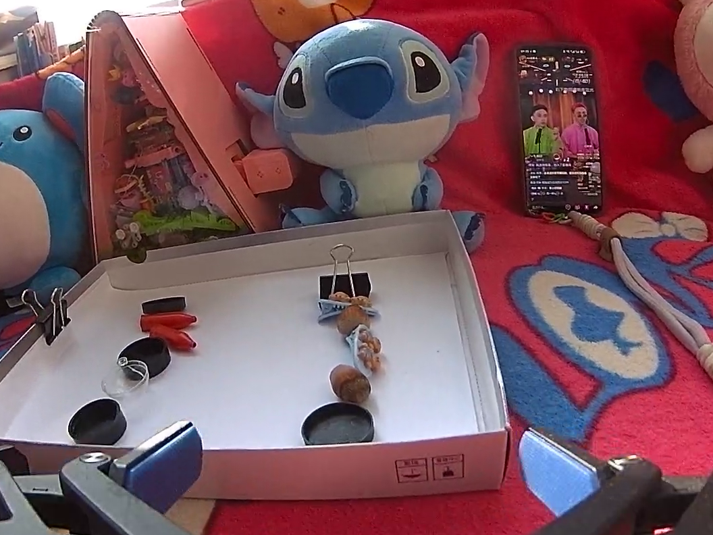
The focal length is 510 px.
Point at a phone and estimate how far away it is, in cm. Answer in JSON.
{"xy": [557, 81], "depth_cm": 40.1}
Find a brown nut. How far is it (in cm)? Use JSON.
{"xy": [350, 386], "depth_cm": 24.1}
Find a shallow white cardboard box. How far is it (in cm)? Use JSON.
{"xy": [264, 359], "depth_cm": 29.1}
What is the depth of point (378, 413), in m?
0.238
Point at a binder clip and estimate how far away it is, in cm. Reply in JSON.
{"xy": [50, 316], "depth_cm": 31.6}
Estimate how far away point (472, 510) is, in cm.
18.3
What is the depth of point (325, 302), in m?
0.312
